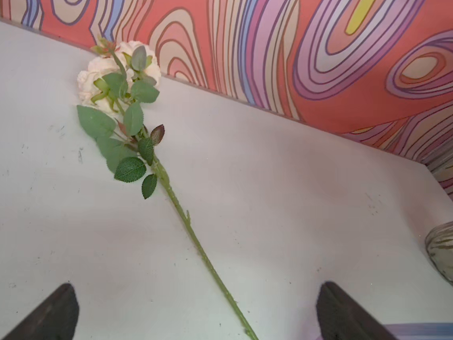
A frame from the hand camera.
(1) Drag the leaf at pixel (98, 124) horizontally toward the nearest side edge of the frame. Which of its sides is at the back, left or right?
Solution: right
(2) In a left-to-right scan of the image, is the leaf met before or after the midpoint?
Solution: before
